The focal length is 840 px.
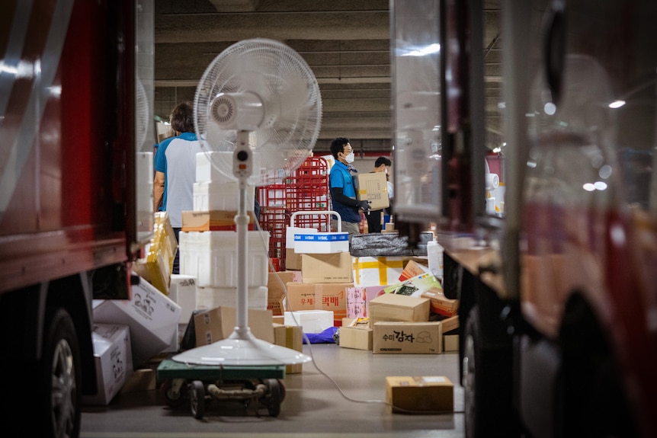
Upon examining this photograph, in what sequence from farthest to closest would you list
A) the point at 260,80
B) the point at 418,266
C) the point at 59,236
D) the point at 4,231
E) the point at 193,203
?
the point at 418,266
the point at 193,203
the point at 260,80
the point at 59,236
the point at 4,231

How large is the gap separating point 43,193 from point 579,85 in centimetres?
184

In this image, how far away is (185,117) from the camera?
6.99m

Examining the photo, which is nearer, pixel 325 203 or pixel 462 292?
pixel 462 292

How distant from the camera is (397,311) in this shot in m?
6.96

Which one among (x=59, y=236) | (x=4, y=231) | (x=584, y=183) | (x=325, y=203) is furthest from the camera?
(x=325, y=203)

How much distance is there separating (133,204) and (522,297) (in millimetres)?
2295

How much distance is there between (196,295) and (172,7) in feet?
22.8

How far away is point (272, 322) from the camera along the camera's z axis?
19.0ft

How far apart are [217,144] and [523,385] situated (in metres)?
3.08

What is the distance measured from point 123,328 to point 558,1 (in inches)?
155

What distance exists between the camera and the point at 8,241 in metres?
2.41

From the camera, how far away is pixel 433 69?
12.1 ft

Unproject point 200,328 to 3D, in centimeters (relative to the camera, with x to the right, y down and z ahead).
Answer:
(-81, 70, 538)

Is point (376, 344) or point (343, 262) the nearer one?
point (376, 344)

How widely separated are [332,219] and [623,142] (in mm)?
9436

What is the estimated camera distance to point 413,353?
22.0 ft

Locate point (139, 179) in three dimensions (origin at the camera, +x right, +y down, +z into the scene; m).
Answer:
(-0.92, -0.19, 4.12)

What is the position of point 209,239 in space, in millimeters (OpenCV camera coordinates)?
(-871, 151, 6188)

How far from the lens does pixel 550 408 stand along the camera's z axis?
2.02m

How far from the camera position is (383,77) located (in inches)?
665

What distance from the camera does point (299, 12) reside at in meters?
12.2

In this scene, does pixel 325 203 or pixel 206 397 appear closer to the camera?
pixel 206 397
